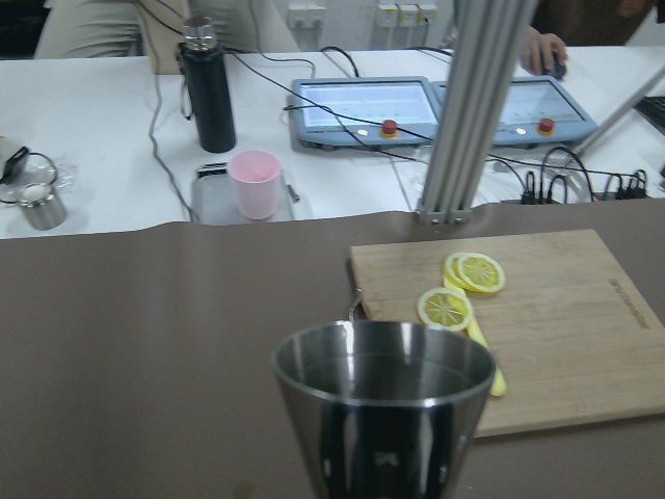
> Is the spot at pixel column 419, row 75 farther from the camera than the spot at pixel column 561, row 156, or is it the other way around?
The spot at pixel column 419, row 75
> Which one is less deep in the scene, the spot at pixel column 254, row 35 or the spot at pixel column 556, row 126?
The spot at pixel column 556, row 126
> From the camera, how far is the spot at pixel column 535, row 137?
37.0 inches
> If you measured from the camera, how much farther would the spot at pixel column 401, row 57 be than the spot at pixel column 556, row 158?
10.7 inches
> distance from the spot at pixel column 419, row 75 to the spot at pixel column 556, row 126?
13.2 inches
